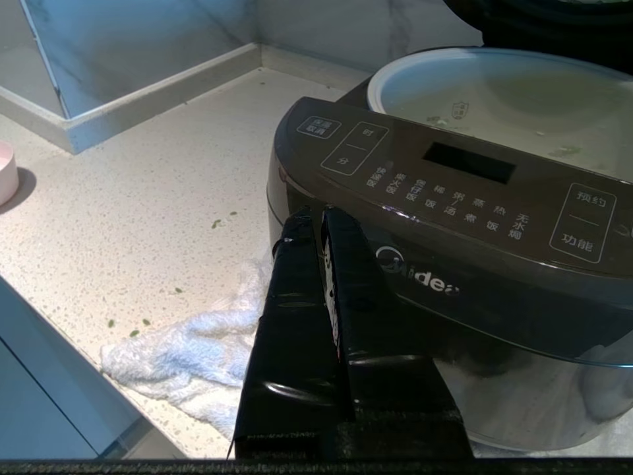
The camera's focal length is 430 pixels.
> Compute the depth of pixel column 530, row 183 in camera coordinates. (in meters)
approximately 0.203 m
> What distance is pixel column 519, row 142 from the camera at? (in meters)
approximately 0.444 m
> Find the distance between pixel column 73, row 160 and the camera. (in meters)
approximately 0.569 m
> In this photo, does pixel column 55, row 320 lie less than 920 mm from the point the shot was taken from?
yep
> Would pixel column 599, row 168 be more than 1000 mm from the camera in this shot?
nope
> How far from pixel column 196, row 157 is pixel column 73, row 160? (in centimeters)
approximately 16.9 cm
